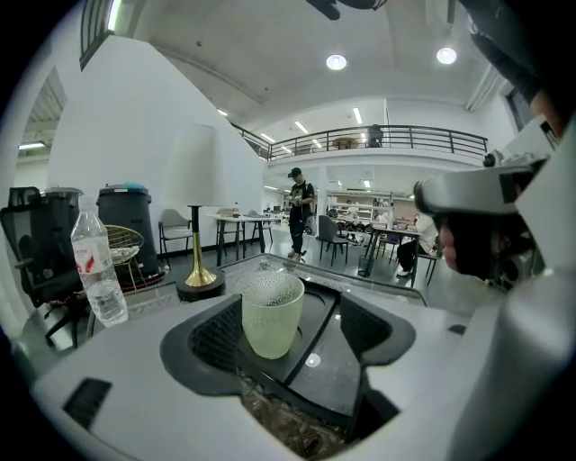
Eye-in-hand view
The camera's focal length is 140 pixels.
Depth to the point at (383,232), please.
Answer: 144.0 cm
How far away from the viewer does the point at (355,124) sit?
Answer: 526.9 cm
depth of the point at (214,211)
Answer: 239.9 cm
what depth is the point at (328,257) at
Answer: 264.1 cm
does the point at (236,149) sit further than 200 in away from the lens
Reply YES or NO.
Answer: NO
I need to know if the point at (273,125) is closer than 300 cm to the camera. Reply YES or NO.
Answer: NO
